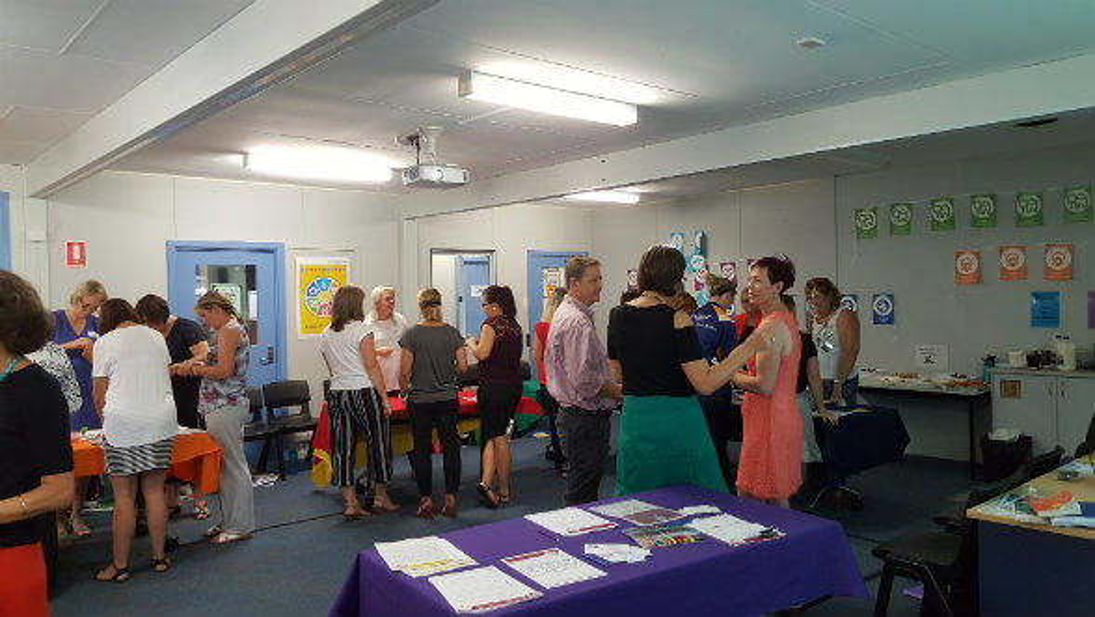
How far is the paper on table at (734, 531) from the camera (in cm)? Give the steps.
Endpoints: (693, 519), (760, 540)
True size: about 22.2 cm
Apparent size = sqrt((760 - 693)^2 + (540 - 519)^2) = 70 px
Focal length: about 750 px
Distance = focal length * true size / apparent size = 750 * 22.2 / 70 = 237.9 cm
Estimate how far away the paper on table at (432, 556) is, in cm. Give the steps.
Endpoints: (374, 545), (477, 564)
True size: about 30.6 cm
Apparent size = sqrt((477 - 374)^2 + (564 - 545)^2) = 105 px
Distance = focal length * true size / apparent size = 750 * 30.6 / 105 = 218.6 cm
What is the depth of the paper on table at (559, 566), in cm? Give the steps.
Endpoints: (501, 560), (605, 575)
True size: about 29.3 cm
Apparent size = sqrt((605 - 501)^2 + (575 - 560)^2) = 105 px
Distance = focal length * true size / apparent size = 750 * 29.3 / 105 = 209.3 cm
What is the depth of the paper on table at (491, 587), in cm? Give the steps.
Endpoints: (428, 579), (542, 595)
True size: about 29.5 cm
Apparent size = sqrt((542 - 428)^2 + (595 - 579)^2) = 115 px
Distance = focal length * true size / apparent size = 750 * 29.5 / 115 = 192.4 cm
